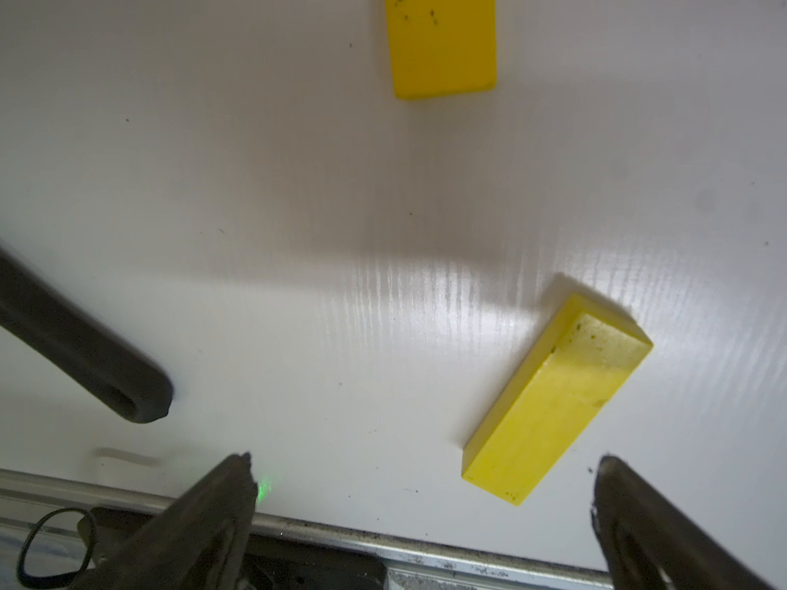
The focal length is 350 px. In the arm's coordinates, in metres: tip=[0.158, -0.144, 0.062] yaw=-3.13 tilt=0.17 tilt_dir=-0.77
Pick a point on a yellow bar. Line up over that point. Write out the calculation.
Yellow bar: at (588, 350)
Spot straight below the gripper: (439, 355)
Error right in the picture ≈ 0.053 m
Error up in the picture ≈ 0.016 m
Picture right, in the arm's axes = (cos(yaw), sin(yaw)) = (cos(-3.13), sin(-3.13)) = (-1.000, -0.012)
Picture up, in the arm's axes = (-sin(yaw), cos(yaw)) = (0.012, -1.000)
Move = error right * picture right + error up * picture up = 0.053 * (-1.000, -0.012) + 0.016 * (0.012, -1.000) = (-0.053, -0.017) m
New position = tip + move = (0.158, -0.144) + (-0.053, -0.017) = (0.105, -0.161) m
Distance to move = sqrt((-0.053)^2 + (-0.017)^2) = 0.056 m
Already lined up (within 0.02 m)? 0.056 >= 0.02, so no
